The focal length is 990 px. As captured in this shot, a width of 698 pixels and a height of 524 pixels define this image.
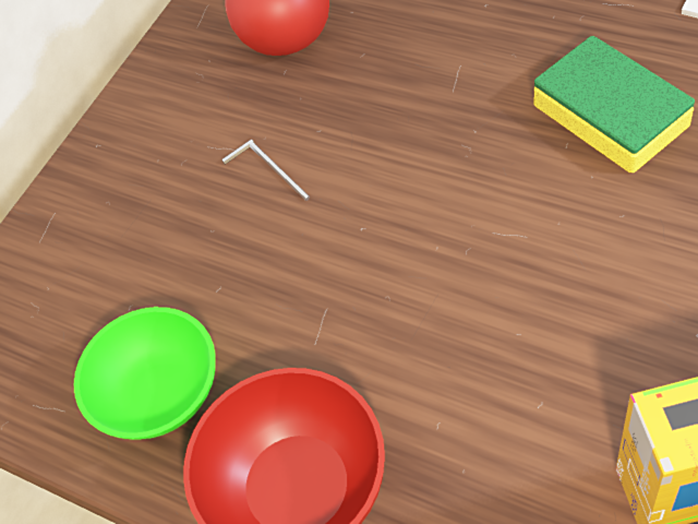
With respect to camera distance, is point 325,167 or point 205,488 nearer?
point 205,488

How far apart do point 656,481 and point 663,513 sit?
1.47 inches

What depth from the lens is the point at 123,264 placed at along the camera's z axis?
644 mm

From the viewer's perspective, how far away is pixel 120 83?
2.418ft

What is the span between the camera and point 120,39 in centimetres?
93.1

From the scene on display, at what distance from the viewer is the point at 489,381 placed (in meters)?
0.56

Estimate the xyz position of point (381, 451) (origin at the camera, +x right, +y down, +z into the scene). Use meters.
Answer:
(0.016, 0.096, 0.505)

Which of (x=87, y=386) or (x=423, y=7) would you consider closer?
(x=87, y=386)

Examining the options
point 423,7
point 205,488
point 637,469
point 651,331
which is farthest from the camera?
point 423,7

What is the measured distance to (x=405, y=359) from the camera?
1.889 feet

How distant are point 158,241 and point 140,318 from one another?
0.08 meters

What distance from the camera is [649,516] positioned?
47.3 cm

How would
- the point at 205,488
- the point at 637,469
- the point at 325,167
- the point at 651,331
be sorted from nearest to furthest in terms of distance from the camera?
the point at 637,469 < the point at 205,488 < the point at 651,331 < the point at 325,167

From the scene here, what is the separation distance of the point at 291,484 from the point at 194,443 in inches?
2.30

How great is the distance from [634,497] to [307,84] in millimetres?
367

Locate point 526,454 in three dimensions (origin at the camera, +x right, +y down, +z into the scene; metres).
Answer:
(0.095, 0.104, 0.534)

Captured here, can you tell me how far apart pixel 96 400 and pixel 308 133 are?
0.761ft

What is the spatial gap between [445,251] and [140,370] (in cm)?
19.9

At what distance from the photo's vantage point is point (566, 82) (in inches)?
25.16

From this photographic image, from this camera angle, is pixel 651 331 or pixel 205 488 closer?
pixel 205 488

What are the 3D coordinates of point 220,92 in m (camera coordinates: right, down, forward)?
(-0.093, -0.123, 0.716)

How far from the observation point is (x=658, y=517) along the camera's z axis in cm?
47.4

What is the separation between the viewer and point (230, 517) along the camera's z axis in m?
0.53
